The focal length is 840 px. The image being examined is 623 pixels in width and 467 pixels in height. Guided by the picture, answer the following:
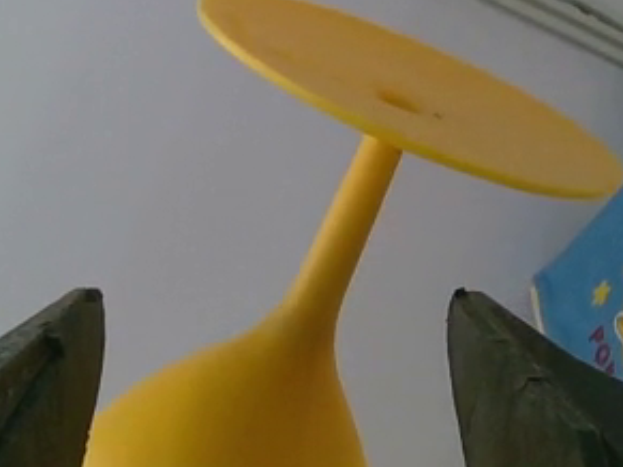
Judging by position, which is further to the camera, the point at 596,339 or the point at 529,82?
the point at 529,82

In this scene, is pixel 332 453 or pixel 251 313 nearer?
pixel 332 453

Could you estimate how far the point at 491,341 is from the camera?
0.380 feet

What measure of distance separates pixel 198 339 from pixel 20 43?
1.132ft

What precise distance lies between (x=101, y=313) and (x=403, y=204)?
0.777 meters

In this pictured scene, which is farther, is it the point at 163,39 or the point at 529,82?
the point at 529,82

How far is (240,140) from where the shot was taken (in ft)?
2.828

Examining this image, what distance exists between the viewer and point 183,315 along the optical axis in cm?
86.4

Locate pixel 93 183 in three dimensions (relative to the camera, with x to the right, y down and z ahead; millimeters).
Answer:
(-218, -51, 833)

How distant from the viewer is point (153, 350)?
860mm

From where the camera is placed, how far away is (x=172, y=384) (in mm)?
164

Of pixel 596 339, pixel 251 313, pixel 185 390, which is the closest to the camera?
pixel 185 390

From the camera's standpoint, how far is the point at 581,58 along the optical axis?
93.3 centimetres

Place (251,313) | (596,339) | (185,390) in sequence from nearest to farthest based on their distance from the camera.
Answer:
1. (185,390)
2. (596,339)
3. (251,313)

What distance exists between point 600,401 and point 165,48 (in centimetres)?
79.4

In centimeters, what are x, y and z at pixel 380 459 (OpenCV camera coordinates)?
(7.3, 24.2, 92.0)

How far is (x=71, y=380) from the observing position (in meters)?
0.120

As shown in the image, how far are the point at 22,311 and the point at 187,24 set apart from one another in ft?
1.083

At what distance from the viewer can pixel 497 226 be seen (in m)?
0.932

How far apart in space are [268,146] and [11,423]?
78.2 centimetres

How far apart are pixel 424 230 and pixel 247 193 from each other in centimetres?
19.8

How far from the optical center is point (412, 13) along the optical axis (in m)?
0.889

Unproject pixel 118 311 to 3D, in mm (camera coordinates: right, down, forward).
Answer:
(-194, 78, 849)
